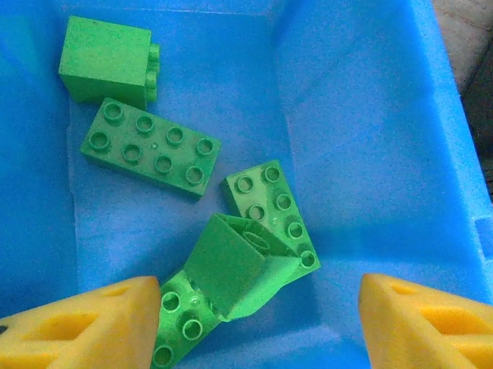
Distance from the fingertips to the bin @ <357, 96>: 9.4cm.
